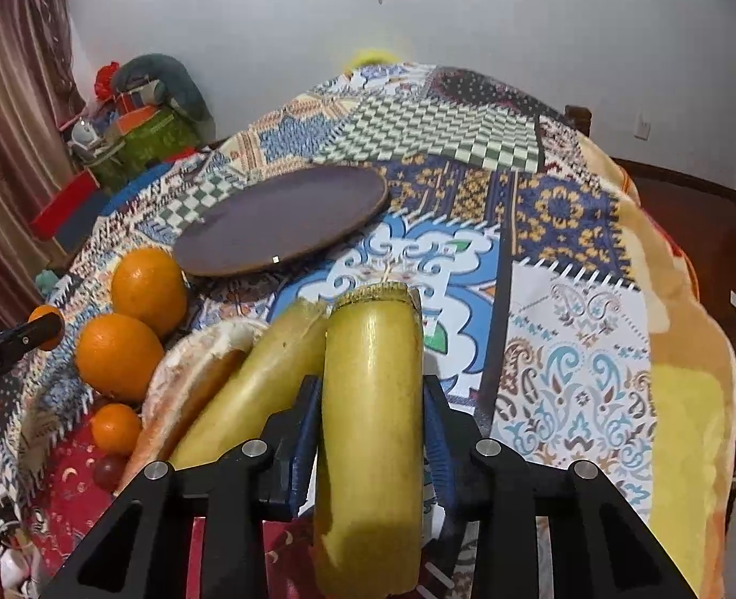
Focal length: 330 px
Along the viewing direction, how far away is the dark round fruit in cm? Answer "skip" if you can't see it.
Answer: 12.0 centimeters
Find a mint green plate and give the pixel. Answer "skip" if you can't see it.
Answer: skip
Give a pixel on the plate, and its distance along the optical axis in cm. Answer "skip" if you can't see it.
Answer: (280, 223), 27.4 centimeters
